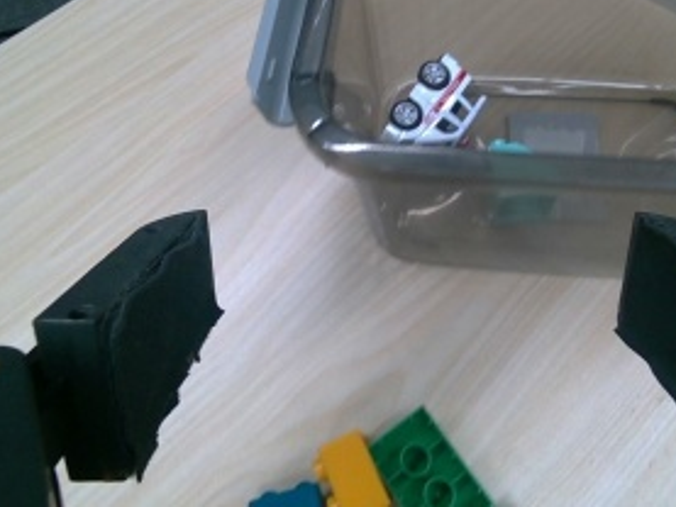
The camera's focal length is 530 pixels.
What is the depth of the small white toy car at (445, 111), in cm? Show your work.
Physical size ≈ 3.5 cm
Edges: (411, 95), (470, 124)
Apparent size = √((470 - 411)² + (124 - 95)²) = 66 px
Depth = focal length × physical size / apparent size = 530 × 3.5 / 66 = 28.1 cm
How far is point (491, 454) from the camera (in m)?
0.241
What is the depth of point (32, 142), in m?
0.336
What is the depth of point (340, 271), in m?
0.283
